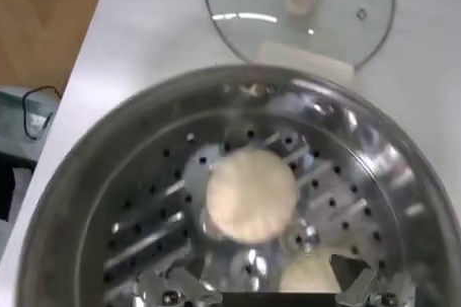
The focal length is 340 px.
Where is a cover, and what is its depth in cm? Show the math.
Pixel: (300, 20)
Endpoints: (217, 32), (389, 32)
Size in pixels = 389 - 217 = 172 px
Physical size ≈ 25.6 cm
Depth = focal length · physical size / size in pixels = 340 · 25.6 / 172 = 50.6 cm
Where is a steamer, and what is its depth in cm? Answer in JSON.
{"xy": [77, 209], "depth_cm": 25.3}
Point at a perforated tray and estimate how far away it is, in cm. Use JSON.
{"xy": [153, 243], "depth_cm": 28.3}
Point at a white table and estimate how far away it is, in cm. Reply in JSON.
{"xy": [143, 41], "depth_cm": 47.6}
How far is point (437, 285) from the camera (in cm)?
23.6
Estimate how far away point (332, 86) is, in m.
0.244
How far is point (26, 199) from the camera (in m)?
0.434
